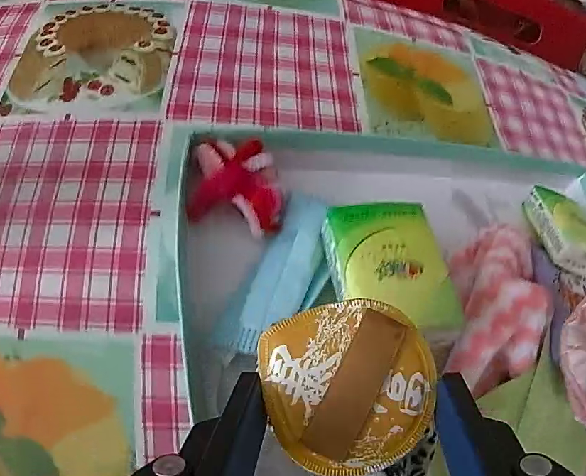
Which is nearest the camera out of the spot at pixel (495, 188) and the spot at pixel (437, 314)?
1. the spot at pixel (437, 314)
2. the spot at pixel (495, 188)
1. the spot at pixel (437, 314)
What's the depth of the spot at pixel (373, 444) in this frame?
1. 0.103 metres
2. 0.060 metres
1. 0.103 metres
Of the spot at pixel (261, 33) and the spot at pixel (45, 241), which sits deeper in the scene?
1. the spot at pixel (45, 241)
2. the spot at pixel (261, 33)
2. the spot at pixel (261, 33)
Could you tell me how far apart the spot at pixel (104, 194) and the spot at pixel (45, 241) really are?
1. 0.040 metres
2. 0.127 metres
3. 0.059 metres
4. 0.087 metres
1. 0.040 metres
